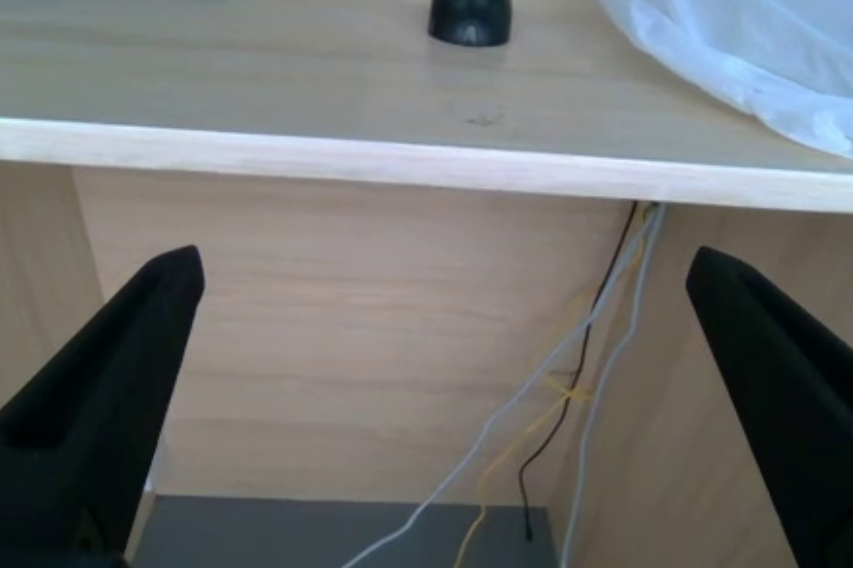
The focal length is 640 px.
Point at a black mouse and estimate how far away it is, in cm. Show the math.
Pixel: (471, 4)
Edge pixels: (432, 9), (510, 9)
Apparent size = 510 - 432 = 78 px
True size ≈ 4.8 cm
Depth = focal length × true size / apparent size = 640 × 4.8 / 78 = 39.4 cm
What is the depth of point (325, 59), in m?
0.342
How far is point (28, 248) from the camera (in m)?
0.690
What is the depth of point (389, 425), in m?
1.068
